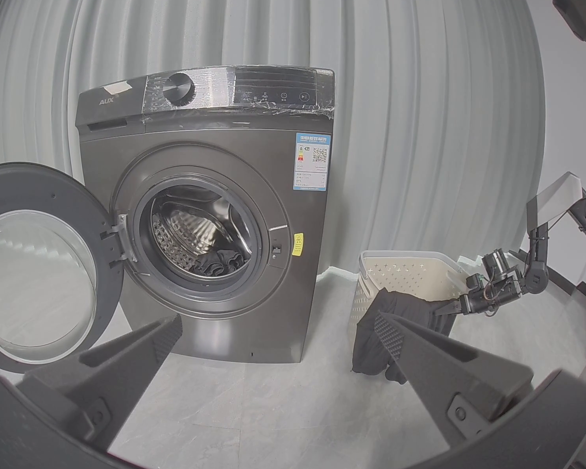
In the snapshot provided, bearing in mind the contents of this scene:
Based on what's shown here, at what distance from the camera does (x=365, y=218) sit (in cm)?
107.4

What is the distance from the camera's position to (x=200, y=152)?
0.367 m

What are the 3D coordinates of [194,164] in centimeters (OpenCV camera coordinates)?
(-20.3, -14.3, 38.0)

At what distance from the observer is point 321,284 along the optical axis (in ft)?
3.686

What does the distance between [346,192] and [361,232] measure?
0.235m

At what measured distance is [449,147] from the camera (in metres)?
0.994

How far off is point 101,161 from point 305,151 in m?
0.474

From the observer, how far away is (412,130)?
887 mm

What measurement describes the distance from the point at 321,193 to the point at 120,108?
0.472 m

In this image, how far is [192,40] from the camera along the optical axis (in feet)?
1.978

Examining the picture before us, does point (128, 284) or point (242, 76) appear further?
point (128, 284)

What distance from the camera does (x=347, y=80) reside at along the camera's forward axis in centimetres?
79.6

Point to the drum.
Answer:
(198, 228)

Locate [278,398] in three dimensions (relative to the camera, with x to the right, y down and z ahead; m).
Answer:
(-0.034, 0.522, 0.556)

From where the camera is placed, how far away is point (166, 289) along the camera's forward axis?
500 millimetres

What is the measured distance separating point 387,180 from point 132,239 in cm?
113.8

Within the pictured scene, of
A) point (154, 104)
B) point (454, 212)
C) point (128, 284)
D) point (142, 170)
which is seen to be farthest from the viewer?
point (454, 212)

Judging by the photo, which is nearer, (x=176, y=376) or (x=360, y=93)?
(x=176, y=376)
